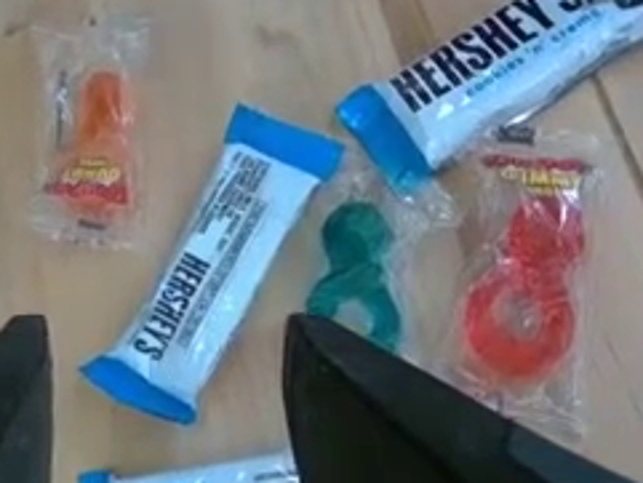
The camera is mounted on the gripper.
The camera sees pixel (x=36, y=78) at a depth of 0.276 metres.
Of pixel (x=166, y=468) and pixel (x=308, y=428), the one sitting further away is pixel (x=166, y=468).
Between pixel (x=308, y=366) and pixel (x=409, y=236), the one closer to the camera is pixel (x=308, y=366).
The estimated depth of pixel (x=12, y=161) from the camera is 0.269 metres.
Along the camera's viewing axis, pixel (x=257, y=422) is 0.235 metres out.
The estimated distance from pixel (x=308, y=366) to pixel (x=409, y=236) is 0.142 metres.
